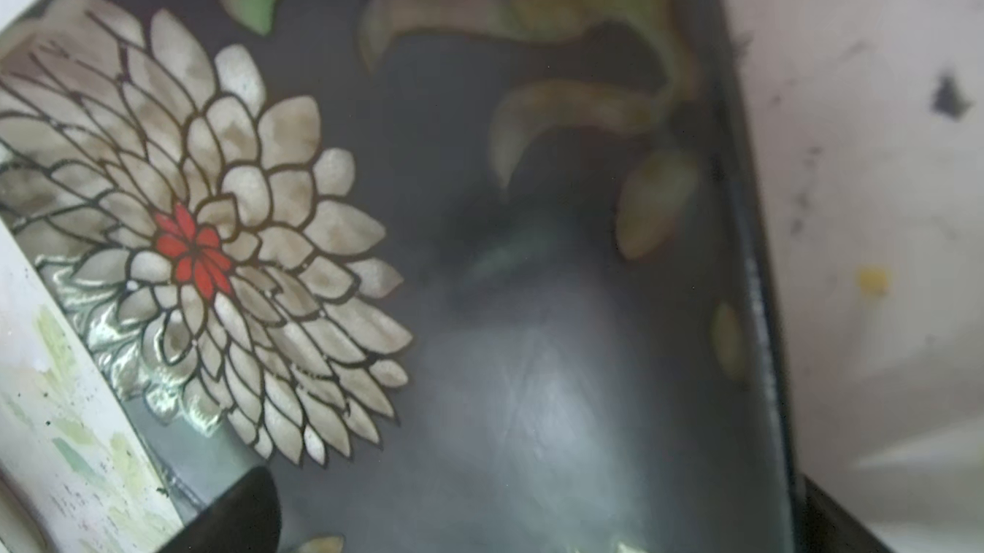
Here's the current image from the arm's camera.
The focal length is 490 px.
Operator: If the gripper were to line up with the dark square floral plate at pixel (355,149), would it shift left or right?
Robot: Left
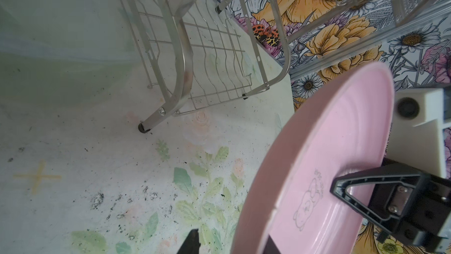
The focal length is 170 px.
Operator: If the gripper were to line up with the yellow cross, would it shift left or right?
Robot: Left
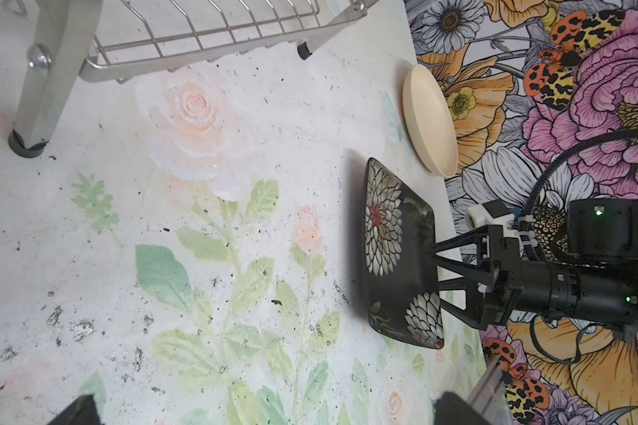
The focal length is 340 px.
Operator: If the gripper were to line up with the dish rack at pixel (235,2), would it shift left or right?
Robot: Left
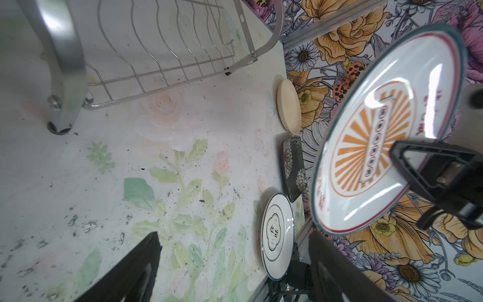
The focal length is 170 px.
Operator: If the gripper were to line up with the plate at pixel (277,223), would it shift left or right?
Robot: Right
